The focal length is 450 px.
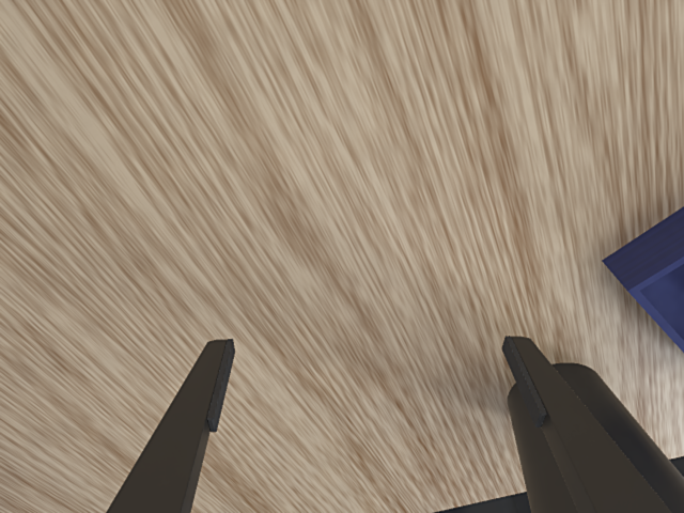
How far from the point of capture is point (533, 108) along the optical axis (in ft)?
0.577

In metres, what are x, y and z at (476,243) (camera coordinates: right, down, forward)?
(0.063, -0.006, 0.211)

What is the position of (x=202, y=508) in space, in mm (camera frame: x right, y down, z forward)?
(-106, 191, 343)

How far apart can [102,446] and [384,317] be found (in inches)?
8.31

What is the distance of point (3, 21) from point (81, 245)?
0.303 feet

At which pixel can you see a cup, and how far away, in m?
(618, 425), 0.217 m

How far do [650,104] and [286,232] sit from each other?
156mm

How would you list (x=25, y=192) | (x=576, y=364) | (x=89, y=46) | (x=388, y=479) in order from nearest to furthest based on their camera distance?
(x=89, y=46) < (x=25, y=192) < (x=576, y=364) < (x=388, y=479)

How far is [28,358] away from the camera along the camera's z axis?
250 millimetres

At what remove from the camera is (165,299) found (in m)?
0.228

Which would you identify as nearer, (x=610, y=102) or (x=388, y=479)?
(x=610, y=102)

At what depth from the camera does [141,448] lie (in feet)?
0.980

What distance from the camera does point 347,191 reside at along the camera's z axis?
0.640ft

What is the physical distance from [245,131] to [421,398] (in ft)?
0.610

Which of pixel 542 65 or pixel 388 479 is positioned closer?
pixel 542 65

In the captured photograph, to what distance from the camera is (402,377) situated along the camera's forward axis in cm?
26.3

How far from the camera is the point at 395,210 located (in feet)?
0.658

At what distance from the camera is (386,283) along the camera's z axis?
0.224 metres
